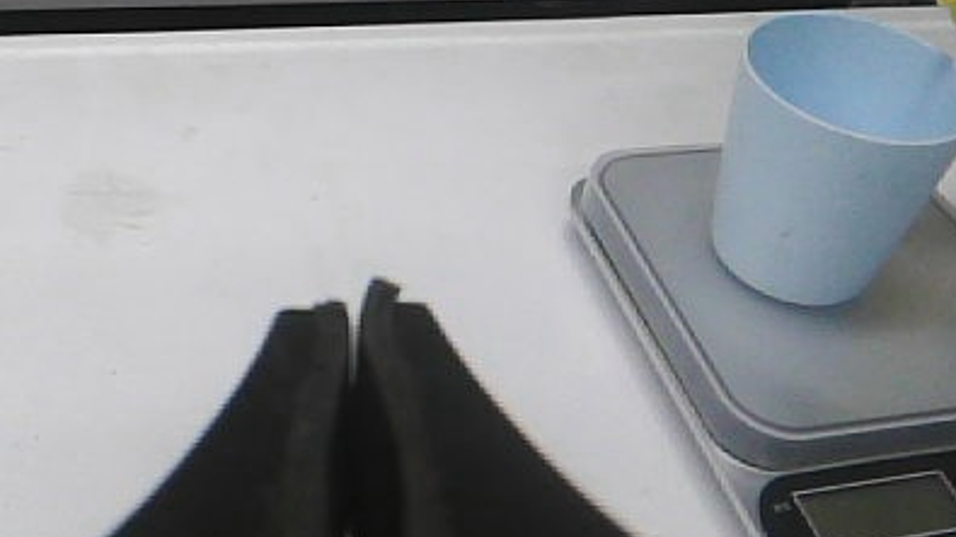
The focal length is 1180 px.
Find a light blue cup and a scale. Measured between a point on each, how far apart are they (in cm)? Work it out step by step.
Light blue cup: at (797, 216), depth ~ 39.0 cm
Scale: at (911, 446), depth ~ 38.5 cm
Offset in the image plane ~ 8.1 cm
Depth offset = 39.0 - 38.5 = 0.5 cm
Straight-line distance = sqrt(offset in the image plane**2 + depth offset**2) = sqrt(8.1**2 + 0.5**2) = 8.1 cm
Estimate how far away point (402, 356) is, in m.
0.106
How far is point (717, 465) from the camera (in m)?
0.382
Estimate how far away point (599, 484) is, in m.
0.393
